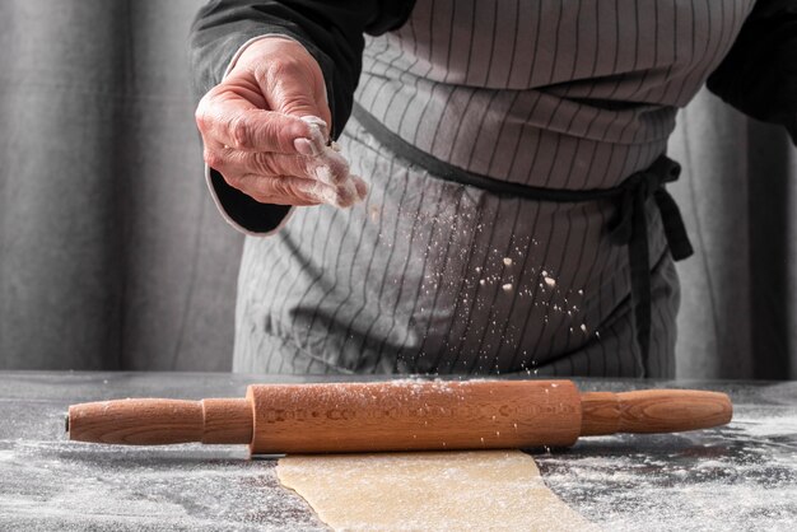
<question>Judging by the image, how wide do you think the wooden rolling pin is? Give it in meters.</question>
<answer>approx. 0.04 m</answer>
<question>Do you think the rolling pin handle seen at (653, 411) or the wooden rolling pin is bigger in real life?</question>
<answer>the wooden rolling pin</answer>
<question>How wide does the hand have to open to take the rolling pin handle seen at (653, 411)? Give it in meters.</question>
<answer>approx. 0.03 m</answer>
